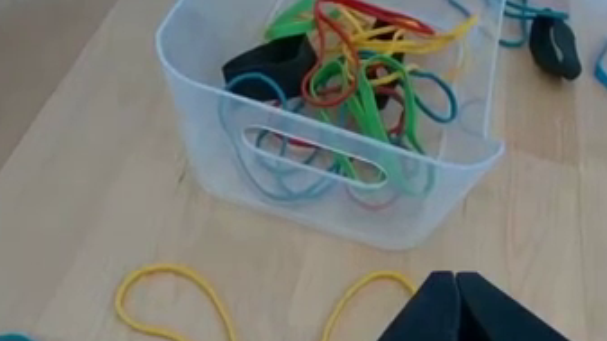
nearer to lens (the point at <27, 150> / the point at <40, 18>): the point at <27, 150>
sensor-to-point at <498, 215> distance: 29.6 centimetres
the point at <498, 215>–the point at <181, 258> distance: 15.9 centimetres
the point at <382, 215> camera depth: 25.8 centimetres
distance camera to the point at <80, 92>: 31.1 centimetres
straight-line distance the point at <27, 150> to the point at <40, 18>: 8.9 centimetres
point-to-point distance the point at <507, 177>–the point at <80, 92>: 22.7 centimetres
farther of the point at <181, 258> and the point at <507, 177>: the point at <507, 177>
